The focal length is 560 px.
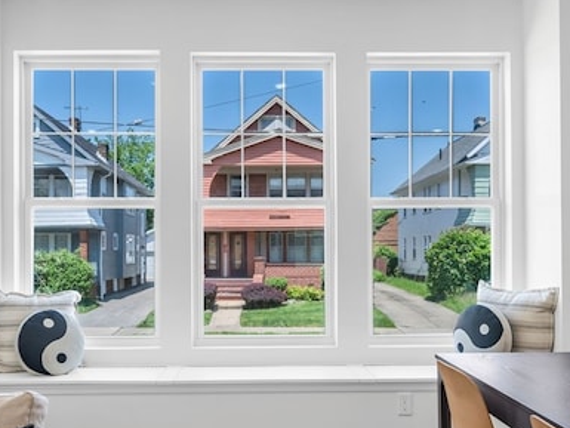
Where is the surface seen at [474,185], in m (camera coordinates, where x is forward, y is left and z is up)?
(3.65, -1.21, 0.17)

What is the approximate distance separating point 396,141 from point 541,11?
109 centimetres

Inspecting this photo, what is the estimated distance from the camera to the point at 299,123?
3.63m

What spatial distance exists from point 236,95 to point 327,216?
974 mm

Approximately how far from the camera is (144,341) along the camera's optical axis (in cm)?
343

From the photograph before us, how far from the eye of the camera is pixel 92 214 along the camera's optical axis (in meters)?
3.52

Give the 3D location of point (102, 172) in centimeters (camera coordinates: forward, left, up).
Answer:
(355, 117, 26)

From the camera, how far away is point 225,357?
3.37m

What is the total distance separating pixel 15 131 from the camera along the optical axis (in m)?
3.45

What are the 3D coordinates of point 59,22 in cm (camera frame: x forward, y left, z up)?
(343, 137, 116)

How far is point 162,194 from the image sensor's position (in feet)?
11.3

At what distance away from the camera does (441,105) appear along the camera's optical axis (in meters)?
3.70

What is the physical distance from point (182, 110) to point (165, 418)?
1828mm

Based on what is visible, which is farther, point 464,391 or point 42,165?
point 42,165

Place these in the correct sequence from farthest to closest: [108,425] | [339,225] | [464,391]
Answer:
[339,225], [108,425], [464,391]

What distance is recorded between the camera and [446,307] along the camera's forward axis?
3579mm

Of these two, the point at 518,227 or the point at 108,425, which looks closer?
the point at 108,425

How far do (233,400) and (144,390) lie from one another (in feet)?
1.60

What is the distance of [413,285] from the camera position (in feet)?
11.8

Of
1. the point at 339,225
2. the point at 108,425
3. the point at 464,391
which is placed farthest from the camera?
the point at 339,225

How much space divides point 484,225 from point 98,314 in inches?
100

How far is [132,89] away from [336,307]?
74.7 inches
